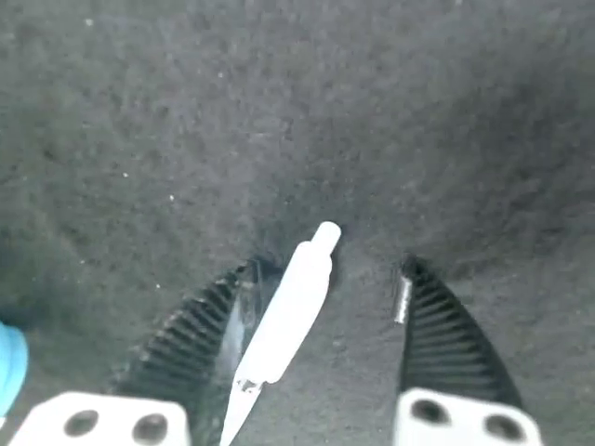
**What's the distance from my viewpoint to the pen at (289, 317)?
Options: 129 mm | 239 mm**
129 mm

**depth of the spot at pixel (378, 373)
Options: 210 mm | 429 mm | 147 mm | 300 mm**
147 mm

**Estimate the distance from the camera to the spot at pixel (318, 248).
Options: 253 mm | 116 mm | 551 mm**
116 mm

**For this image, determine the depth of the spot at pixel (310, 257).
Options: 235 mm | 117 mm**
117 mm

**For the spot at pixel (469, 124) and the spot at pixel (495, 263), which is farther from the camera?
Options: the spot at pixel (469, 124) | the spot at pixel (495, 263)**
the spot at pixel (495, 263)

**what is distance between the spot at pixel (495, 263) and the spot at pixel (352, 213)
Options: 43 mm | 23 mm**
43 mm

